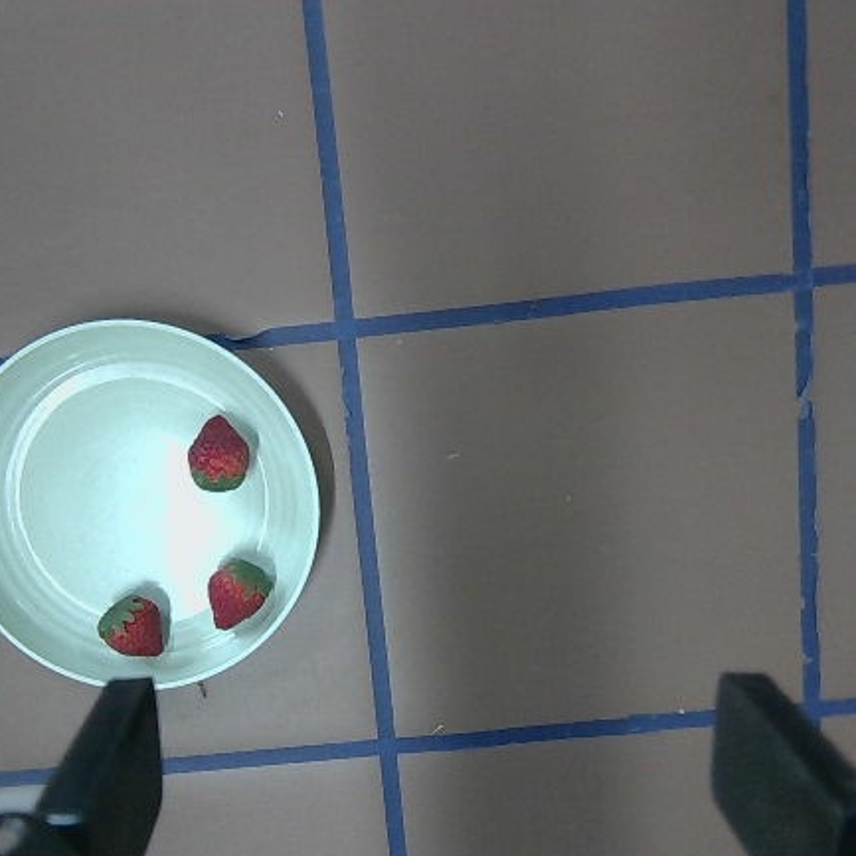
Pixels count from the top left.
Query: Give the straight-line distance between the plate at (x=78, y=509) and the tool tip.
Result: 0.384 m
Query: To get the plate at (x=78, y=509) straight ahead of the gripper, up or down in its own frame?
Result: down
